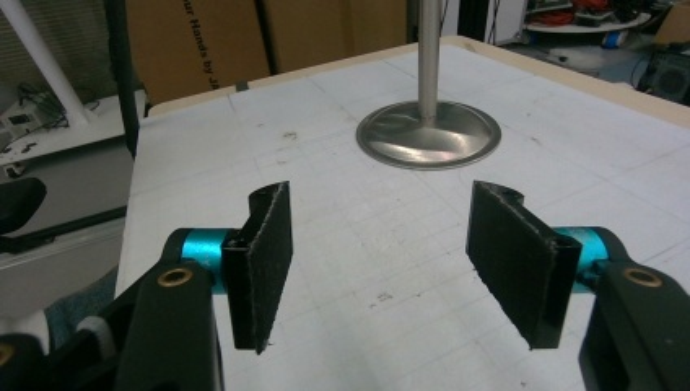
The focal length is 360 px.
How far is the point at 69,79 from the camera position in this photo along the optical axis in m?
2.15

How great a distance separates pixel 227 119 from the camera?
1.491ft

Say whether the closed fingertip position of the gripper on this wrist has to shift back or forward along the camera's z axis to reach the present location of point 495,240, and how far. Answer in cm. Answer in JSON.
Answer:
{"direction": "back", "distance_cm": 2.5}

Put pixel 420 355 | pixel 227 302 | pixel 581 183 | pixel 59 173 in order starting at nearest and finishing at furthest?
pixel 420 355
pixel 227 302
pixel 581 183
pixel 59 173

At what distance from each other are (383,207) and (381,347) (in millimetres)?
118

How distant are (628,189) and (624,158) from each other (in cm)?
4.7

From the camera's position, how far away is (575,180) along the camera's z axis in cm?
28.8

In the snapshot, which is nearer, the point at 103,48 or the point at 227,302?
the point at 227,302

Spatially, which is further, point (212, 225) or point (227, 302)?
point (212, 225)

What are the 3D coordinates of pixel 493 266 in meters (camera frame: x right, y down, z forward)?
(0.038, 0.018, 0.089)

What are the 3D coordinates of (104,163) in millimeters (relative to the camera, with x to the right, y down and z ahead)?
(-1237, -162, 1814)

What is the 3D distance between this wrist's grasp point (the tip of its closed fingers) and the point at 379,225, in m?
0.16

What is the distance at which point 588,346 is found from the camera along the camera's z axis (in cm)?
6.7

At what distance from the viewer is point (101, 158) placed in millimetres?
1865

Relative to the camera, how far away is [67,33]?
2044mm

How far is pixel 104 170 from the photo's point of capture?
1.76 meters

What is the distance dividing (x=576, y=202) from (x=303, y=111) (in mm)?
315

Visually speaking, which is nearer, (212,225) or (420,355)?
(420,355)

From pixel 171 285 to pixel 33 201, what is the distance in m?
0.49

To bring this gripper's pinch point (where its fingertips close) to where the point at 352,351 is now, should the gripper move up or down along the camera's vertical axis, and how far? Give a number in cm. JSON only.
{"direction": "down", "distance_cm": 7.8}

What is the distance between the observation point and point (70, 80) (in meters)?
2.16

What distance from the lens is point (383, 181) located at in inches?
12.30

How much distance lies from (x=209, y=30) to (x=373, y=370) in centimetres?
175.5

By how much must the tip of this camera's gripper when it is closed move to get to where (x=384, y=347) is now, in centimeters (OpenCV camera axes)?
(1.3, 7.6, 7.9)

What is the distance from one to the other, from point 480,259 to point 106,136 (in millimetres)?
2281

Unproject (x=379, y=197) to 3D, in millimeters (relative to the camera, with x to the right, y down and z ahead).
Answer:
(29, 2, 295)

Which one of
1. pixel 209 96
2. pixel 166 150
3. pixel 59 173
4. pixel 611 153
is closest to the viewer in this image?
pixel 611 153
